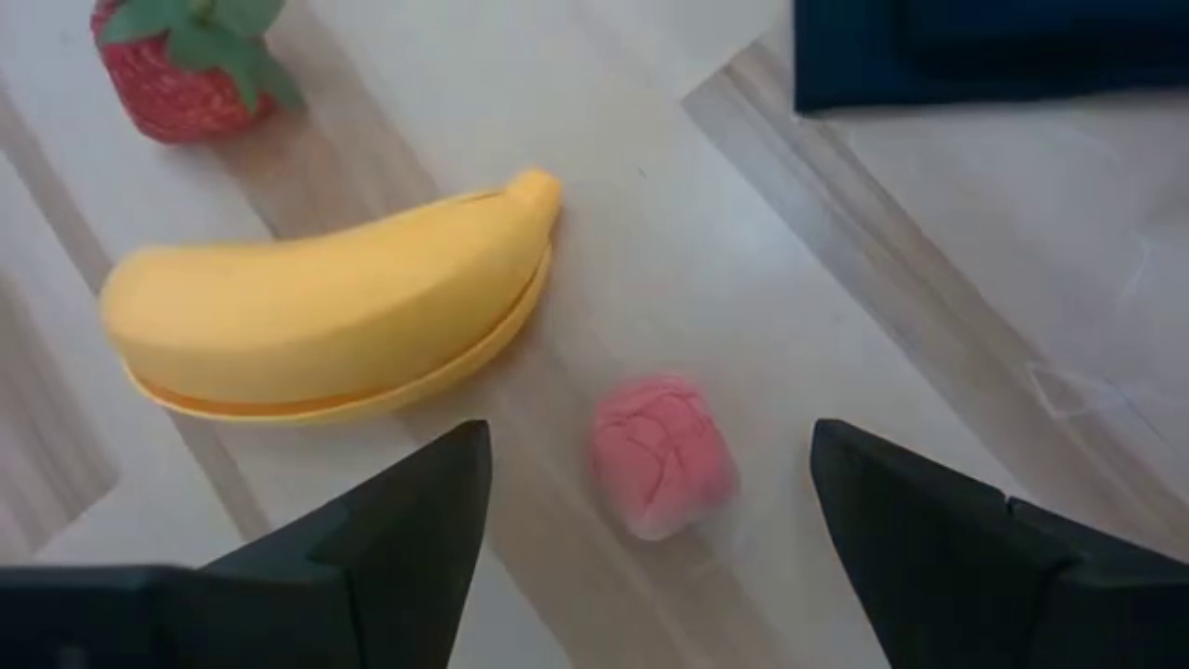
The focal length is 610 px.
To bring the pink wrinkled toy fruit @ [662, 463] horizontally closer to the banana, is moving it leftward in the image the wrong way?
No

To make the pink wrinkled toy fruit @ [662, 463] bump the banana by a sideways shove, should the shove go leftward or rightward, as the camera sees it?
Leftward

If y coordinates were measured upward from the bottom edge of the photo, which of the banana or the pink wrinkled toy fruit @ [662, 463] would have the smaller y?
The pink wrinkled toy fruit

